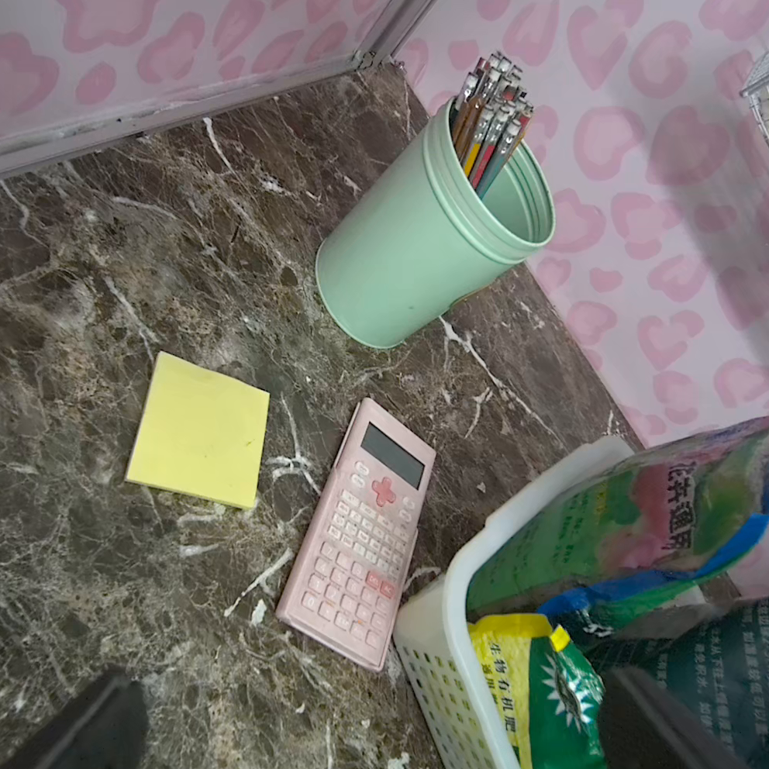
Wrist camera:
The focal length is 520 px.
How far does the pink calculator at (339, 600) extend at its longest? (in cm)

It measures roughly 15.8 cm.

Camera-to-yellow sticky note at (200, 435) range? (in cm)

Depth: 31.8 cm.

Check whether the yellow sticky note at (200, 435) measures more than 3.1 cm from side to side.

Yep.

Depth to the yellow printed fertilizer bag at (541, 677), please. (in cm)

It's 26.9 cm away.

